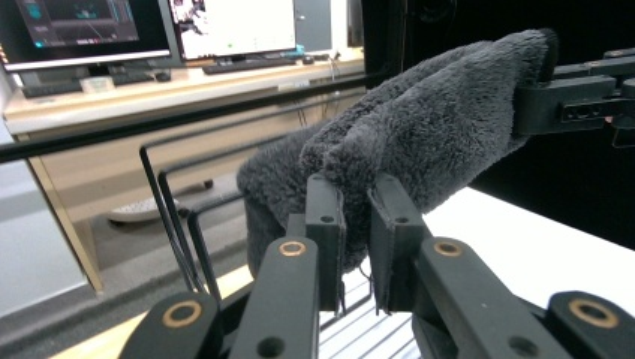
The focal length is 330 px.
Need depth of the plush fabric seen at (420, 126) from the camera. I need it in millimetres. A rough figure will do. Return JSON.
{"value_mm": 131}
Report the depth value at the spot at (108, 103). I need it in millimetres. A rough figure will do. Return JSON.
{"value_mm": 1098}
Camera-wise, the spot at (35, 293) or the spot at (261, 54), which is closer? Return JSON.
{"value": "spot at (35, 293)"}
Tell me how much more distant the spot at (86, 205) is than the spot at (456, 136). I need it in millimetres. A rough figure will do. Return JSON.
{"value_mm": 1053}
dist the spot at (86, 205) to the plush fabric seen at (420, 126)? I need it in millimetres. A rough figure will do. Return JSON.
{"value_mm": 1401}
